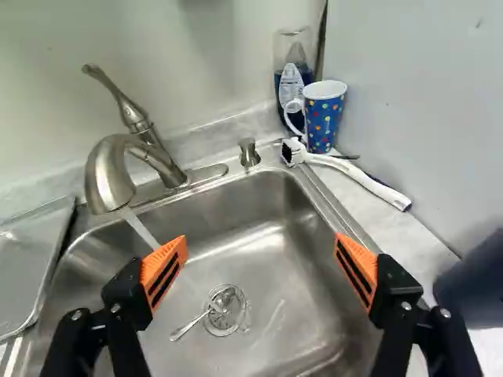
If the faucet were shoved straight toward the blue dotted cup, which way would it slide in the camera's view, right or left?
Right.
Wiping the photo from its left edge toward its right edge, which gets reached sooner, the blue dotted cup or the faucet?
The faucet.
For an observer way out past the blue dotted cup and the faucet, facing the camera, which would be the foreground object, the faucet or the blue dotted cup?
The blue dotted cup.
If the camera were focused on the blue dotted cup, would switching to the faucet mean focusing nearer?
Yes.
